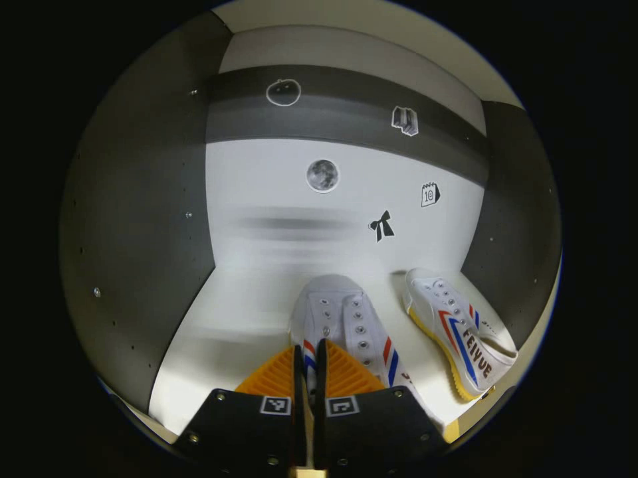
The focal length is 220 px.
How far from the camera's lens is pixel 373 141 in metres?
0.24

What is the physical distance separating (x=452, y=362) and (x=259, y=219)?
295mm

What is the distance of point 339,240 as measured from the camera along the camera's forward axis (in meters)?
0.30

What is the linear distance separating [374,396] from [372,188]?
0.26 metres

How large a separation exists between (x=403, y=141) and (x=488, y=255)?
27.2cm

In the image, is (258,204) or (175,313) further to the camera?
(258,204)

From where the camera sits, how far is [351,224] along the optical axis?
0.963ft

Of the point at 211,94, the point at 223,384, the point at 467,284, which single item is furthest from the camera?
the point at 467,284

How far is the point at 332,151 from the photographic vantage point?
0.24 meters

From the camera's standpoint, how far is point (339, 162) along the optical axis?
24.7 cm

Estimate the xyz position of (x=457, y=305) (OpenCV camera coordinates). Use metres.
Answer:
(0.159, 0.084, 0.193)

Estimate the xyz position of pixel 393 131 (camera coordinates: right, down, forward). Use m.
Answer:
(0.098, -0.158, 0.231)

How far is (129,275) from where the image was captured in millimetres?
112

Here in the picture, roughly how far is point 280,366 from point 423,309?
17.4 centimetres

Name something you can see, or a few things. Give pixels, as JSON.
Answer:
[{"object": "back wall", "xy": [323, 176]}]

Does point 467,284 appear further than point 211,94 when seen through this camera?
Yes

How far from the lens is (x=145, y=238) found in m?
0.13

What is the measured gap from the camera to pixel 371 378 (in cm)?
9.0
